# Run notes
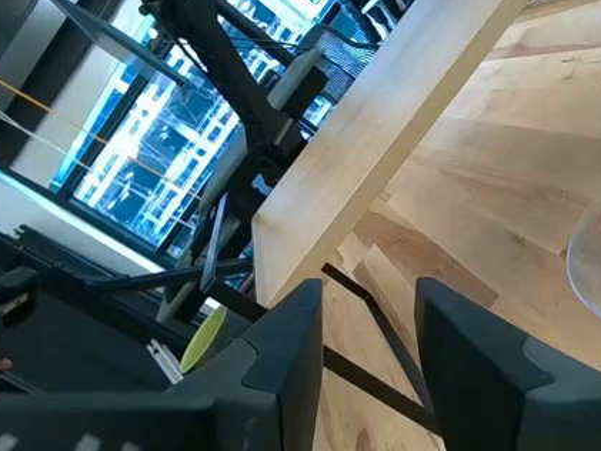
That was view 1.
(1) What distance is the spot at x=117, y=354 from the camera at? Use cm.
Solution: The spot at x=117, y=354 sits about 292.3 cm away.
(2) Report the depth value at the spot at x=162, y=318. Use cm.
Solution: Roughly 111.6 cm.
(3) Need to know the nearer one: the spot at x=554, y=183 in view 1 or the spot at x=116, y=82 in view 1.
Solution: The nearer one is the spot at x=554, y=183 in view 1.
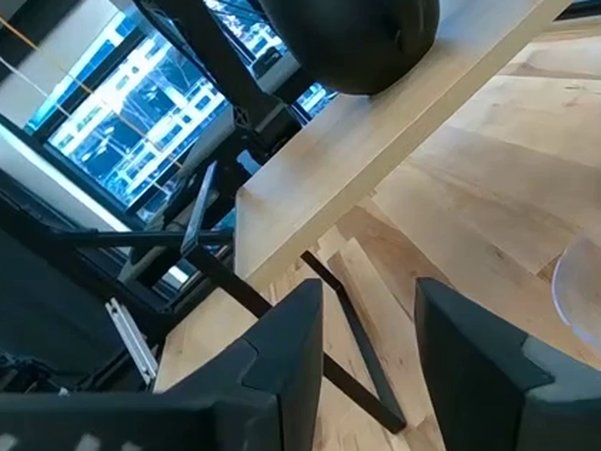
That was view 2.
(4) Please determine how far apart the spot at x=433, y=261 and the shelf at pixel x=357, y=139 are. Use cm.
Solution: Estimated: 16.3 cm.
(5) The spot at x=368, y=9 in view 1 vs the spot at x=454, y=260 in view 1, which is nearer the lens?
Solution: I'd say the spot at x=454, y=260 in view 1.
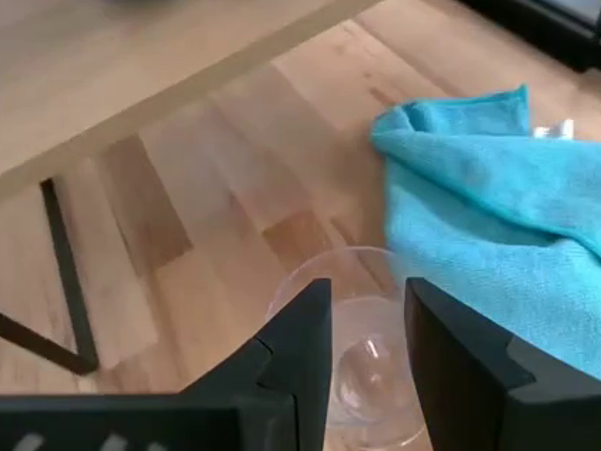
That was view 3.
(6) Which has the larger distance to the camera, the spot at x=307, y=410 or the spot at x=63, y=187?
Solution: Probably the spot at x=63, y=187.
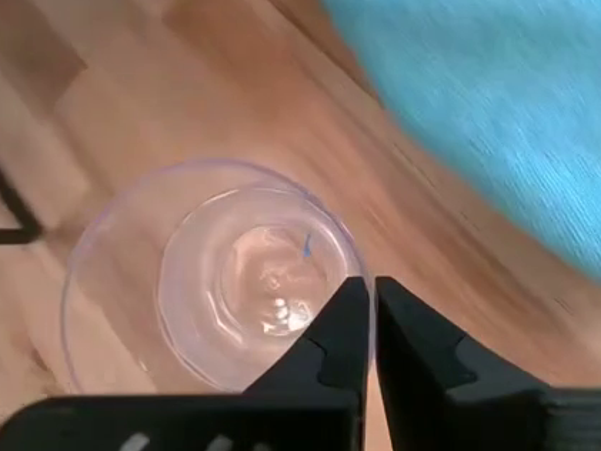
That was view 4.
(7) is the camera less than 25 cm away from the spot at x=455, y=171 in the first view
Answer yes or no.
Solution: no
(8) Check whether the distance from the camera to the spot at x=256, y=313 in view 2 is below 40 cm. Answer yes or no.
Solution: yes
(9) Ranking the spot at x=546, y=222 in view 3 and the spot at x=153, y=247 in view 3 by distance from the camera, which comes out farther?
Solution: The farther one is the spot at x=153, y=247 in view 3.
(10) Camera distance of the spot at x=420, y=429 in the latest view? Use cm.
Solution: Somewhere near 6.8 cm.
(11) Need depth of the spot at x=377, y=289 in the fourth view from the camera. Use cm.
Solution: 9.8 cm from the camera.
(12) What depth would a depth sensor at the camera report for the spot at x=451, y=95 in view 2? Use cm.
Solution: The camera is 22.8 cm from the spot at x=451, y=95 in view 2.
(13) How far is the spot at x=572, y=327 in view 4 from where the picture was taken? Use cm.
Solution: 17.4 cm from the camera.
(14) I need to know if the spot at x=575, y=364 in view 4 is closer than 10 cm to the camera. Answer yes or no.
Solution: no
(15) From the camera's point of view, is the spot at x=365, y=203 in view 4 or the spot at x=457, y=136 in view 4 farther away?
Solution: The spot at x=365, y=203 in view 4, by depth.
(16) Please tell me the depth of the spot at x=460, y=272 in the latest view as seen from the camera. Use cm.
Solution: 18.9 cm, roughly.
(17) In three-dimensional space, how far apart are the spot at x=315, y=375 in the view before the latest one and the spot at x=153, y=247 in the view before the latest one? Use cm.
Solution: I'd say 28.7 cm.
